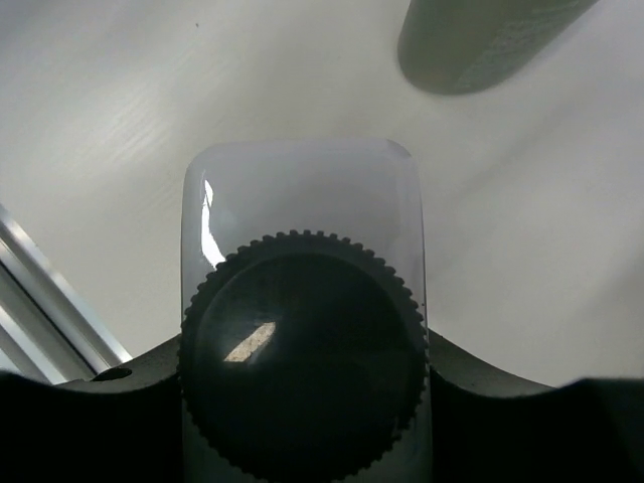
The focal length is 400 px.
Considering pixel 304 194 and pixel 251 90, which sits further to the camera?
pixel 251 90

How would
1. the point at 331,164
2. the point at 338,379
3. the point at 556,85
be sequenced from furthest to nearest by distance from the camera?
the point at 556,85, the point at 331,164, the point at 338,379

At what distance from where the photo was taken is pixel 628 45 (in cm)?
22.2

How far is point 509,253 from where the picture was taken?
231mm

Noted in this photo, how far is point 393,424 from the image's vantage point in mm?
72

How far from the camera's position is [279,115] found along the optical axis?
0.231 m

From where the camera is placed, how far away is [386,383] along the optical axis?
72 mm

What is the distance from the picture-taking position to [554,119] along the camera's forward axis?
22.6 centimetres

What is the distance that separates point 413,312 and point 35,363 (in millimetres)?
267

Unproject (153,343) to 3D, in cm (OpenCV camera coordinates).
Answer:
(-10.4, 6.1, 24.3)

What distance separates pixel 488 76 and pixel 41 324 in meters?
0.296

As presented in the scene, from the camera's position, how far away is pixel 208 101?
23.2cm

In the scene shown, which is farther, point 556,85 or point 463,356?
point 556,85

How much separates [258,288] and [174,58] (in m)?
0.209

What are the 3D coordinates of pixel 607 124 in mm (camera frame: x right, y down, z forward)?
(165, -70, 225)

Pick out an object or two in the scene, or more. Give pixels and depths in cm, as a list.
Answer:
- white bottle (302, 191): 8.9 cm

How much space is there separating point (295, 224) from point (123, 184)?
19.2 cm

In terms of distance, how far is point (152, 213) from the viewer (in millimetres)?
237
